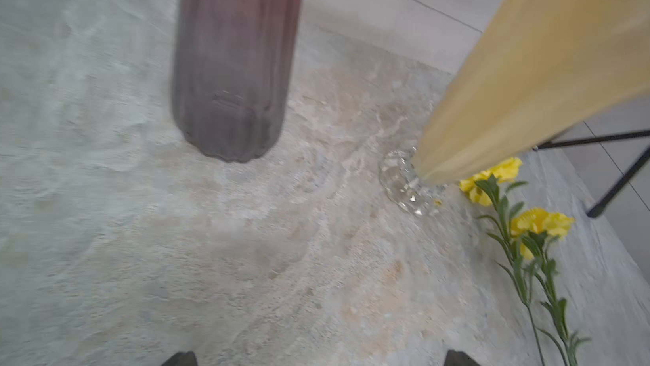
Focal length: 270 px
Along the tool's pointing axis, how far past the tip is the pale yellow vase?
0.107 m in the pointing direction.
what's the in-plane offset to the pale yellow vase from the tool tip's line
0.148 m to the right and 0.101 m up in the gripper's frame.
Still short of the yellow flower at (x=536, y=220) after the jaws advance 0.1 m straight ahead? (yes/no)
yes
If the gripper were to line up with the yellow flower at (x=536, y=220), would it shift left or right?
right
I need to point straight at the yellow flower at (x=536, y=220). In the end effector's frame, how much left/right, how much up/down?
To center the yellow flower at (x=536, y=220) on the tool axis, the gripper moves 0.268 m to the right and 0.075 m down.
